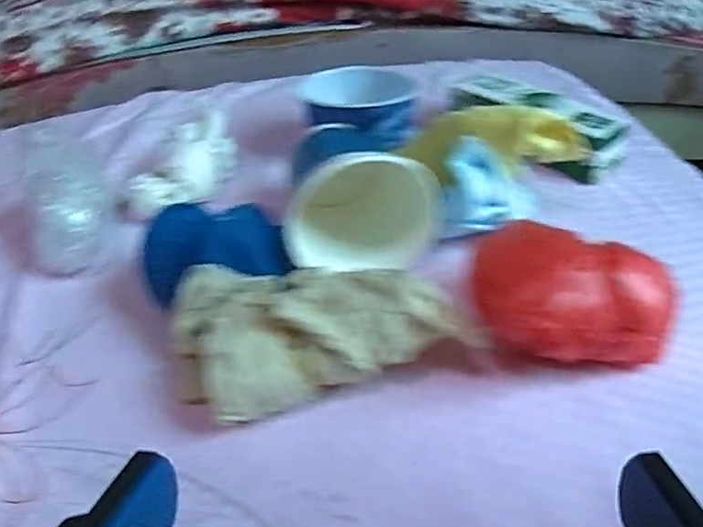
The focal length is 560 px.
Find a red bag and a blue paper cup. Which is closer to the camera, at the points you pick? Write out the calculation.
Red bag: at (559, 297), depth ≈ 20.3 cm
Blue paper cup: at (386, 119), depth ≈ 35.1 cm
Depths: 20.3 < 35.1
Answer: red bag
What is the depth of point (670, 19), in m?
0.650
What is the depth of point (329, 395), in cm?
22.8
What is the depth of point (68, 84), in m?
0.507
